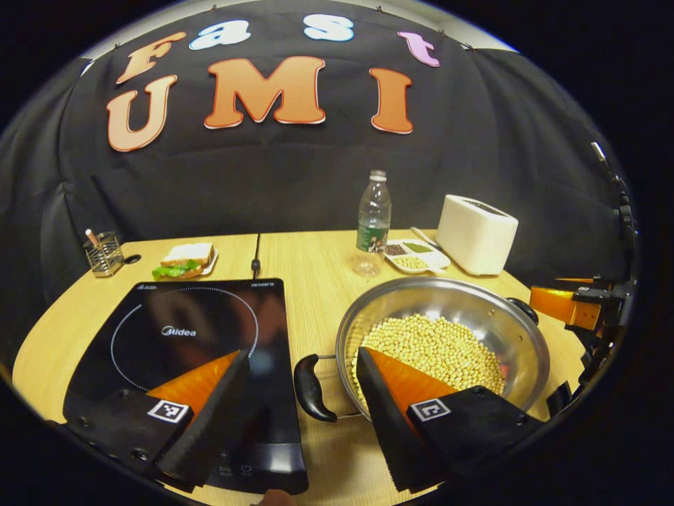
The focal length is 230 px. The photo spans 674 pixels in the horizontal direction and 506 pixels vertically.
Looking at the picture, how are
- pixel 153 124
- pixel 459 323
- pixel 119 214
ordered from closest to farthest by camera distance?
1. pixel 459 323
2. pixel 153 124
3. pixel 119 214

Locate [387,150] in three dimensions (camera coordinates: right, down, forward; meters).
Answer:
(0.171, -0.354, 0.618)

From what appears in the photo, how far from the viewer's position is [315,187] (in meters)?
0.67

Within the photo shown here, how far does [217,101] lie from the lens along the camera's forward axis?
0.44m

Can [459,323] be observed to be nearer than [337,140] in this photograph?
Yes

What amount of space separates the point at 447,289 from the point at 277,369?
28.1cm

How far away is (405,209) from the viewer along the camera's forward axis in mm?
731

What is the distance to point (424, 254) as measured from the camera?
54.8 centimetres

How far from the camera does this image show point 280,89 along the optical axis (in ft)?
1.57

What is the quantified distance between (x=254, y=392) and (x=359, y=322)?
153 millimetres

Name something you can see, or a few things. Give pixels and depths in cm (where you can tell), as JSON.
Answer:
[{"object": "induction cooktop", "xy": [185, 330], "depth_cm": 21.1}, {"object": "pot", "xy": [522, 337]}]

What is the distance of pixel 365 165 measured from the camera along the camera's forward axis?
0.65 meters

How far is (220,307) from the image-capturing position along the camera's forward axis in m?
0.27

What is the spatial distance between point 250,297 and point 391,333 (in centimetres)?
20.9

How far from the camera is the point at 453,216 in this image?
528mm

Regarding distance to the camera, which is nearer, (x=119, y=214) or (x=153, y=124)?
(x=153, y=124)

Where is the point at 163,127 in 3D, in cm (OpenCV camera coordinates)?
(-50.3, -45.1, 42.4)

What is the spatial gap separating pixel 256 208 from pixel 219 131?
307 mm
